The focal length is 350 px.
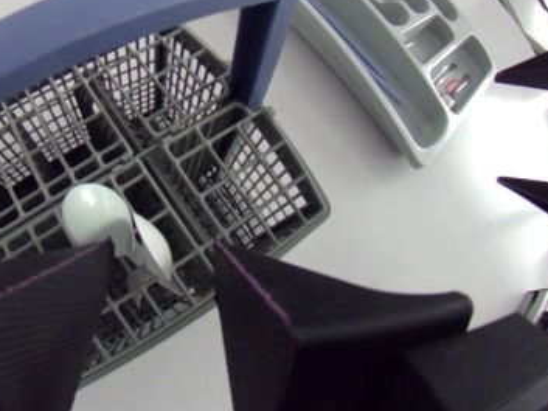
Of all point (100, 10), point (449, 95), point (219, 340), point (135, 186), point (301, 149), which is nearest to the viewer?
point (100, 10)

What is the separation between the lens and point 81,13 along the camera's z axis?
0.180 ft

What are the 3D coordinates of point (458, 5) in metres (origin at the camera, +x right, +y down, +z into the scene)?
(0.366, -0.335, 0.507)

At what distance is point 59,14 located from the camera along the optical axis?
53 mm

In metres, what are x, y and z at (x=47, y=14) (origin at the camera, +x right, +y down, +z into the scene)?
(-0.044, -0.038, 0.051)

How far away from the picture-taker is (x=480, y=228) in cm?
36.7

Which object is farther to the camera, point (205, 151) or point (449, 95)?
point (449, 95)

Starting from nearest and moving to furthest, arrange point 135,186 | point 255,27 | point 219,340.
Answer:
point 255,27 < point 135,186 < point 219,340

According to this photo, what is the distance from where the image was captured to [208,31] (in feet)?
1.046

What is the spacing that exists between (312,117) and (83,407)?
319mm

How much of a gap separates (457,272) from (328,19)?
1.036 feet

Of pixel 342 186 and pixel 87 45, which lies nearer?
pixel 87 45

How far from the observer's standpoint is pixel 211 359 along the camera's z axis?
0.813ft

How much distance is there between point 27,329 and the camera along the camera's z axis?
0.052 m

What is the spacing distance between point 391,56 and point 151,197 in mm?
320

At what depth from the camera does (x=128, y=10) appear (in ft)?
0.195

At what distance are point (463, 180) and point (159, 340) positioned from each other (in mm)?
373

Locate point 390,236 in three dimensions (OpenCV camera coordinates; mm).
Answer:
(111, 31, 322)

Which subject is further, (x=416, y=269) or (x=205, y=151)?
(x=416, y=269)

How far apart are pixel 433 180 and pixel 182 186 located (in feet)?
0.980

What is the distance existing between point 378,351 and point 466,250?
14.30 inches

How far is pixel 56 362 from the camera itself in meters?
0.066

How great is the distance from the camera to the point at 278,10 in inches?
3.97
